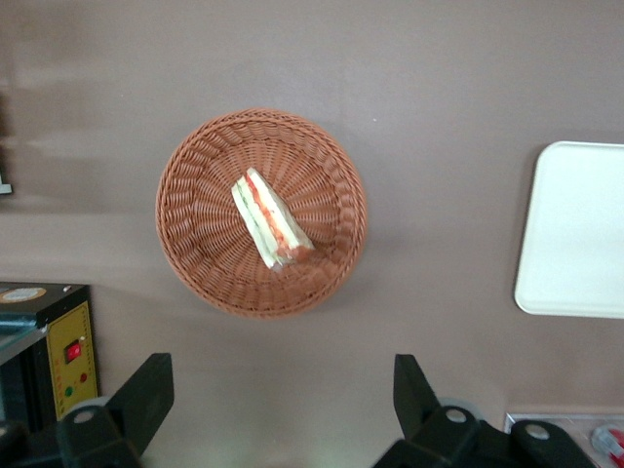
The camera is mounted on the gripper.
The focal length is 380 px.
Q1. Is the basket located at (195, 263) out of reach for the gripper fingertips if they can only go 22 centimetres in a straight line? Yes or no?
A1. yes

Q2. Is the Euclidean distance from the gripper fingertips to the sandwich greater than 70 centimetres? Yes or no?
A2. no

